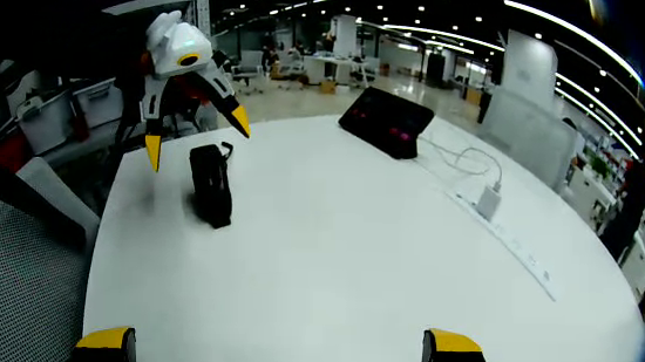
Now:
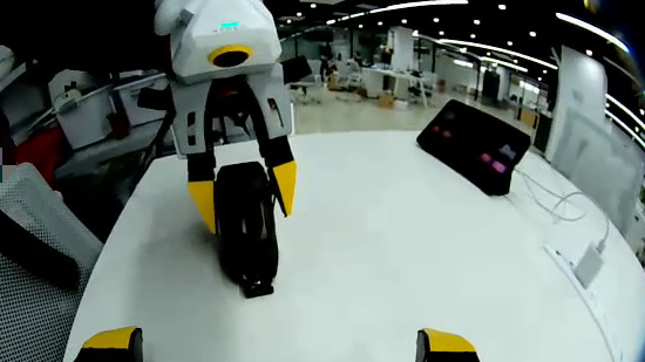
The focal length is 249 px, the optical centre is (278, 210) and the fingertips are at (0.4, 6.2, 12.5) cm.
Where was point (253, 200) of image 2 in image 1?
[215, 165]
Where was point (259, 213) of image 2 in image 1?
[219, 173]
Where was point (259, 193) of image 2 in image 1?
[217, 158]
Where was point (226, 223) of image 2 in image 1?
[198, 178]
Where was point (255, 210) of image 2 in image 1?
[216, 170]
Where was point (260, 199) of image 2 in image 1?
[219, 164]
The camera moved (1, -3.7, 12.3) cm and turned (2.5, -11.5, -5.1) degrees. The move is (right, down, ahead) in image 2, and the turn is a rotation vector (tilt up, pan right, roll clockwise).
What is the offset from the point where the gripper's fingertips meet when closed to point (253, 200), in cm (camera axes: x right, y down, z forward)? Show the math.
Match in image 1: (215, 165)
Lens distortion: small
With the camera's turn undone = (215, 165) rotated by (-2.5, 11.5, 5.1) degrees = (270, 174)
Shift in y = 174 − 200 = -26 px
Pixels from centre = 174 − 210 = -36 px
Depth = (focal length × move down − pixels from centre × move ahead) ÷ shift = (249 × (-3.7) − (-36) × 12.3) ÷ (-26) = (-921.3 − (-442.8)) ÷ (-26) = -478.5 ÷ (-26) = 18.4 cm
Right of the camera = (x − centre x) × depth ÷ focal length = (253 − 278) × 18.4 ÷ 249 = -1.8 cm
Down from the camera = (y − centre y) × depth ÷ focal length = (200 − 210) × 18.4 ÷ 249 = -0.7 cm
From the fingertips = (right, down, depth) − fingertips = (-1.8, -0.7, 18.4) − (0.4, 6.2, 12.5) = (-2.2, -6.9, 5.9) cm
Is that point where the fingertips would close? no
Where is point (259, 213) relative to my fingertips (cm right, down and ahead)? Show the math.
Match in image 1: (219, 173)
Lens distortion: small
With the camera's turn undone = (219, 173) rotated by (-2.5, 11.5, 5.1) degrees = (273, 182)
Shift in y = 182 − 213 = -31 px
Pixels from centre = 182 − 210 = -28 px
Depth = (focal length × move down − pixels from centre × move ahead) ÷ shift = (249 × (-3.7) − (-28) × 12.3) ÷ (-31) = (-921.3 − (-344.4)) ÷ (-31) = -576.9 ÷ (-31) = 18.6 cm
Right of the camera = (x − centre x) × depth ÷ focal length = (259 − 278) × 18.6 ÷ 249 = -1.4 cm
Down from the camera = (y − centre y) × depth ÷ focal length = (213 − 210) × 18.6 ÷ 249 = 0.2 cm
From the fingertips = (right, down, depth) − fingertips = (-1.4, 0.2, 18.6) − (0.4, 6.2, 12.5) = (-1.8, -6.0, 6.1) cm
Is that point where the fingertips would close? no
